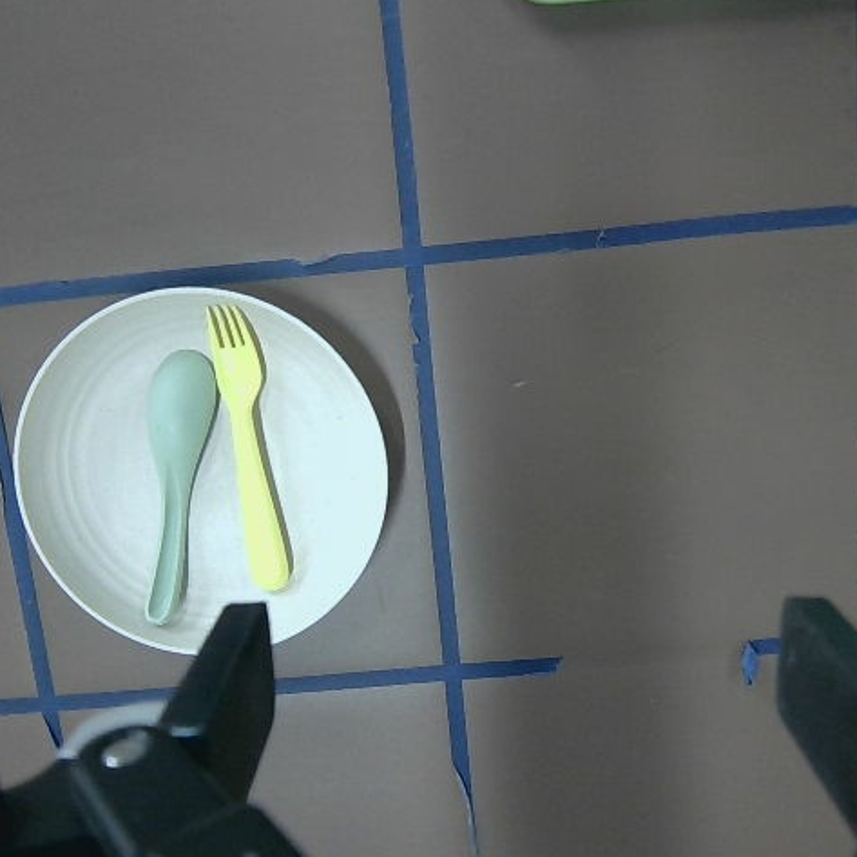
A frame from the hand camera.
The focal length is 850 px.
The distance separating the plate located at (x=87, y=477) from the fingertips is 37.6 centimetres.
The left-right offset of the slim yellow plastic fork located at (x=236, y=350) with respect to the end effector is 13.8 centimetres left.
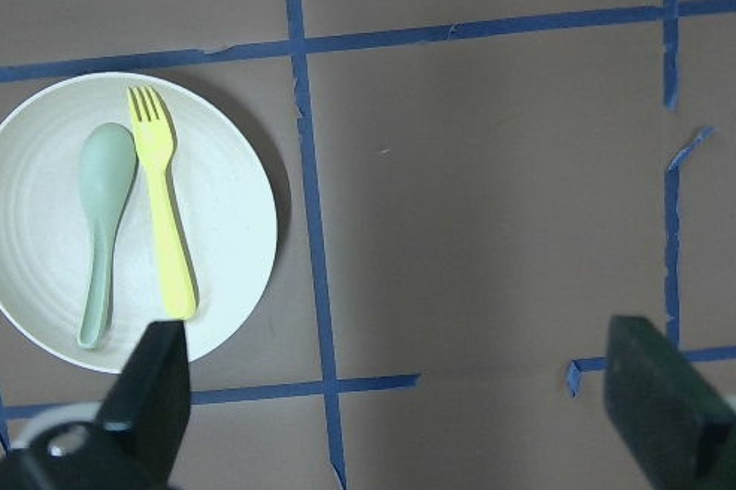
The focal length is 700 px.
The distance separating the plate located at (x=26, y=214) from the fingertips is 37.8 centimetres.
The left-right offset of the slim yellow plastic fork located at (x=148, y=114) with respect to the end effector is 14.4 centimetres left.
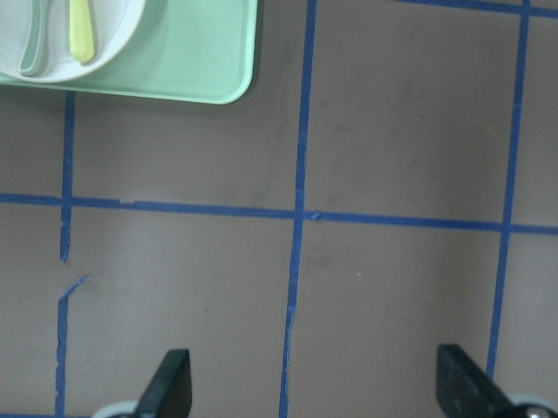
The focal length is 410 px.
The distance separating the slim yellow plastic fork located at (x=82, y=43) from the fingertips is 38.8 centimetres.
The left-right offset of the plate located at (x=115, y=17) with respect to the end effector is 18.2 centimetres left.
